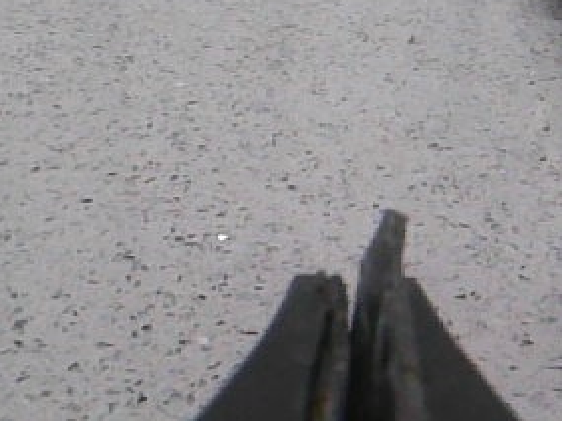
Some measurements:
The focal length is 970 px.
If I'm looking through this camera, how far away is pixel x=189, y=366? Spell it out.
Twenty-one centimetres.
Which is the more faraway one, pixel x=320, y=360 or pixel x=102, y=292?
Pixel x=102, y=292.
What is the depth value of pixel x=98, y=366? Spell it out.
Twenty-one centimetres.
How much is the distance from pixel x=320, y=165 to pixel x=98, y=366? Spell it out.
Ten centimetres.
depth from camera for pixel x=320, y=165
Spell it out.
Twenty-eight centimetres.
